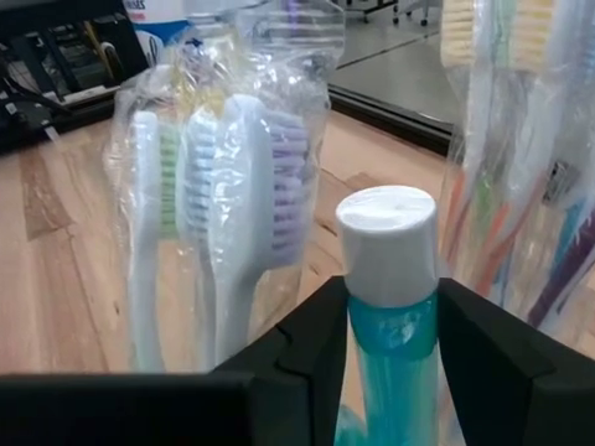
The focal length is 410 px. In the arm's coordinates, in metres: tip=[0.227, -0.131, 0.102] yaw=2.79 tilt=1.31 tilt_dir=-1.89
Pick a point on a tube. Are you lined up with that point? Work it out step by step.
Tube: pixel (388, 309)
Spot straight below the gripper: (392, 293)
Gap right in the image ≈ -0.001 m
Gap up in the image ≈ -0.014 m
Image right, in the arm's axes = (cos(yaw), sin(yaw)) = (cos(2.79), sin(2.79)) = (-0.939, 0.344)
Image up, in the arm's axes = (-sin(yaw), cos(yaw)) = (-0.344, -0.939)
Move = gap right × image right + gap up × image up = -0.001 × (-0.939, 0.344) + (-0.014) × (-0.344, -0.939) = (0.006, 0.013) m
New position = tip + move = (0.227, -0.131) + (0.006, 0.013) = (0.233, -0.118) m
Distance to move = √(0.006² + 0.013²) = 0.014 m
Lined up (within 0.02 m)? 0.014 < 0.02, so yes
